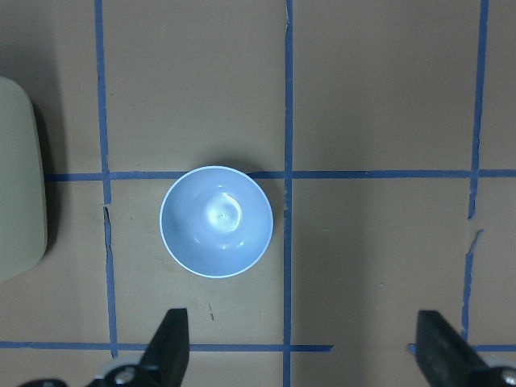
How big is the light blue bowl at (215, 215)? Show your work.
Real span: about 13.8 cm
Edges: (176, 181), (255, 261)
Span in the image = sqrt((255 - 176)^2 + (261 - 181)^2) = 112 px
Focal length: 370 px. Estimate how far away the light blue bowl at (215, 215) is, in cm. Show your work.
Depth = focal length * real span / span in the image = 370 * 13.8 / 112 = 45.6 cm
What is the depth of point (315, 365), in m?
0.524
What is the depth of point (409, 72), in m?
0.474
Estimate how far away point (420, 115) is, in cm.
48.0
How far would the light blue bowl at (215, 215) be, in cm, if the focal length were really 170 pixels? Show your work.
Depth = focal length * real span / span in the image = 170 * 13.8 / 112 = 20.9 cm
